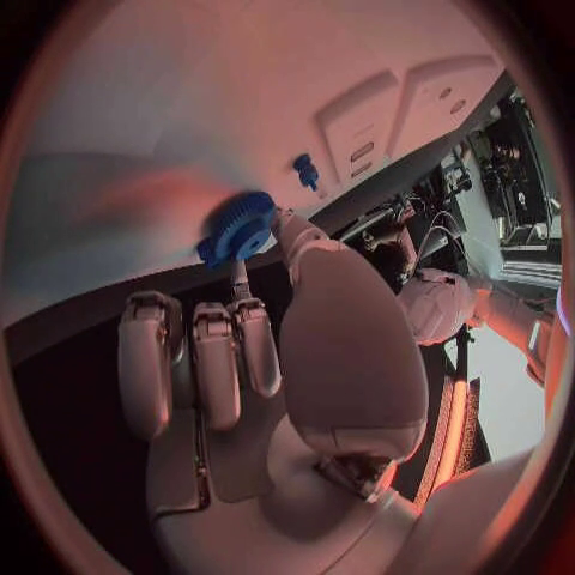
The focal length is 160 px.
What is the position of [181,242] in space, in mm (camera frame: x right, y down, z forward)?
(-84, -30, 117)

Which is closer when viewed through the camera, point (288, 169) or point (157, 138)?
point (157, 138)

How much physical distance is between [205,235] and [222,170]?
0.065 metres

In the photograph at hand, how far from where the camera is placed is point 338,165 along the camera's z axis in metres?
0.124

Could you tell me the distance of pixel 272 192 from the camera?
0.427 ft

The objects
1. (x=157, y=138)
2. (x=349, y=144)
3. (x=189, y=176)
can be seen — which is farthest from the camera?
(x=349, y=144)

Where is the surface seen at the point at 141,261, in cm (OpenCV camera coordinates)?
(-11.2, -1.6, 10.0)

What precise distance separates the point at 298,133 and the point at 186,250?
0.122 meters

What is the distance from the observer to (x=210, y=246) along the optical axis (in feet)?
0.439

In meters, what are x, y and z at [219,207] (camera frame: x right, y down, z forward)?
(-0.047, -0.047, 0.110)

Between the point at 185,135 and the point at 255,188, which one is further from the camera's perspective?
the point at 255,188

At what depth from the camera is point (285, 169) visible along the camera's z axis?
0.357 feet

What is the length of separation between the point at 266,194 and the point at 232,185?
31 mm

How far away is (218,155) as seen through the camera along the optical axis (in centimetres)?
6.7

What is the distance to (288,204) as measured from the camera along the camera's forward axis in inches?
6.67

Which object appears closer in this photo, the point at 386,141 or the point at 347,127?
the point at 347,127

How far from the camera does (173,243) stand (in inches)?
4.35

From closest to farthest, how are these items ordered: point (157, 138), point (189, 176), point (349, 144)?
point (157, 138) → point (189, 176) → point (349, 144)

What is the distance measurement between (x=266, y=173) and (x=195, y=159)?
0.052 m

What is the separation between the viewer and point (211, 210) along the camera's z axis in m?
0.106

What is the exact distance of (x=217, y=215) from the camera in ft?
0.382

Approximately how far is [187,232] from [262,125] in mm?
86

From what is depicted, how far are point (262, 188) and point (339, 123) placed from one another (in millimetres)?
68
